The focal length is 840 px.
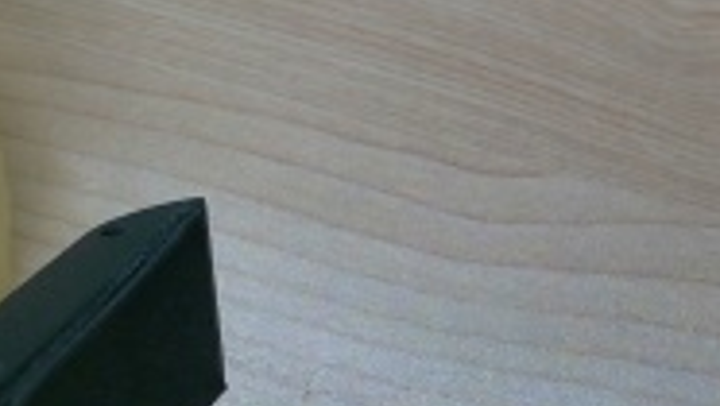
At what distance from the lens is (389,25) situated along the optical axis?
18.1cm

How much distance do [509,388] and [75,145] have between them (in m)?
0.099

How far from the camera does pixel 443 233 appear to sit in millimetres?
153

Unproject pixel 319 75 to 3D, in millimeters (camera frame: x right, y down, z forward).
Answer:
(-8, -26, 177)

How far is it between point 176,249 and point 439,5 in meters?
0.108

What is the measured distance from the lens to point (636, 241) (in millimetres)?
146

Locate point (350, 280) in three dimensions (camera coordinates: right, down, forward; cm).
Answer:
(-0.1, 1.4, 15.2)

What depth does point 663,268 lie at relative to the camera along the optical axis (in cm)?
14.2

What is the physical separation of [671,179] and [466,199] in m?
0.039

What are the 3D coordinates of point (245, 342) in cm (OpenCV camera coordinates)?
(-1.9, 2.4, 14.9)

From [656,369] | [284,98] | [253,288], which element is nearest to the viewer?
[656,369]

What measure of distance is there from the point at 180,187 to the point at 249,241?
0.76 inches

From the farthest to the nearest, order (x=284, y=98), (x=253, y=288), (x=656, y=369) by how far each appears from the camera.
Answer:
(x=284, y=98) > (x=253, y=288) > (x=656, y=369)

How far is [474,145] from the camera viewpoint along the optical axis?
16.2cm

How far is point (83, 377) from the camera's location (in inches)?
2.96

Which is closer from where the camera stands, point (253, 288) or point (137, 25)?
point (253, 288)

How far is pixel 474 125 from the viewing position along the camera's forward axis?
0.164m

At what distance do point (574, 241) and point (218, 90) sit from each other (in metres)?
0.080

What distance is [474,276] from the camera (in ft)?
0.485

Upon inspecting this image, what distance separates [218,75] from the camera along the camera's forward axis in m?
0.181

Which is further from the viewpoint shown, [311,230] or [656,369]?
[311,230]

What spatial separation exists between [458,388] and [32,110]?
0.348ft
